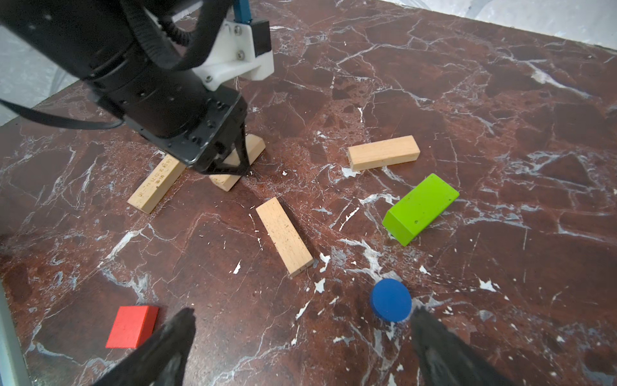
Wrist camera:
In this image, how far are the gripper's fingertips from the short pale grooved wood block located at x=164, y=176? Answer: The short pale grooved wood block located at x=164, y=176 is 9.9 inches away.
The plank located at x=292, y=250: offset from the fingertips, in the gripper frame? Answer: In the gripper's own frame, the offset from the fingertips to the plank located at x=292, y=250 is 0.2 inches left, 1.9 inches down and 3.9 inches forward.
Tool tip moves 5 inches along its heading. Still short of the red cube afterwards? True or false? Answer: false
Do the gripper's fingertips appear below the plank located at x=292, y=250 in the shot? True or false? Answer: True.
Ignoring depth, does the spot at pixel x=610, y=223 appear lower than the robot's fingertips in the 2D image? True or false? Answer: False.
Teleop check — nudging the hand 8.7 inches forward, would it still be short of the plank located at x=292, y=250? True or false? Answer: false
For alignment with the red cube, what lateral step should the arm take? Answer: 5.7 inches left, roughly.
